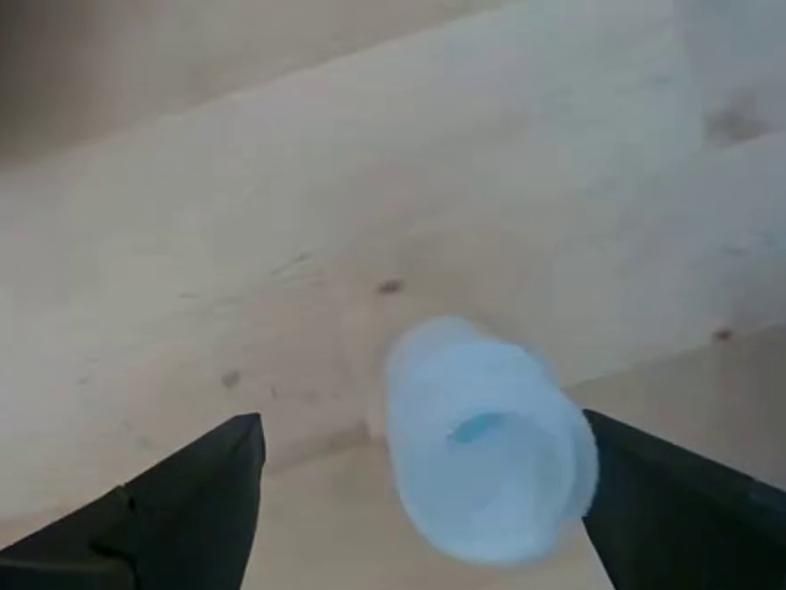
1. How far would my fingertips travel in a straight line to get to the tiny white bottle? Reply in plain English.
The Euclidean distance from the gripper fingertips to the tiny white bottle is 1.5 centimetres.
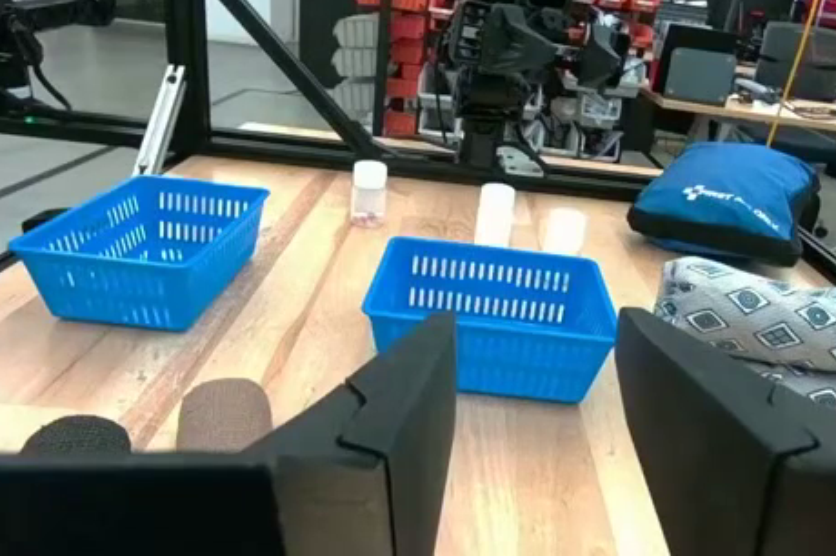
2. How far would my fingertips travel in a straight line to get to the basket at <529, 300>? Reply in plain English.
The Euclidean distance from the gripper fingertips to the basket at <529, 300> is 33.2 centimetres.
